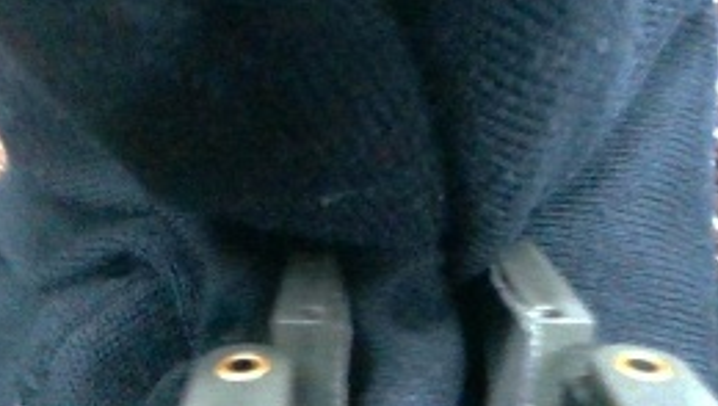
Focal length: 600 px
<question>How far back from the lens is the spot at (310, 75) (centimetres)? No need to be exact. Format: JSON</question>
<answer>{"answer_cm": 7}</answer>
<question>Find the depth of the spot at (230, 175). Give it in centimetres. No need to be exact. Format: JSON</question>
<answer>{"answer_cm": 8}</answer>
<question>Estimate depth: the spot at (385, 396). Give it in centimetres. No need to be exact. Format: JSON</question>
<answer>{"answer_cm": 8}</answer>
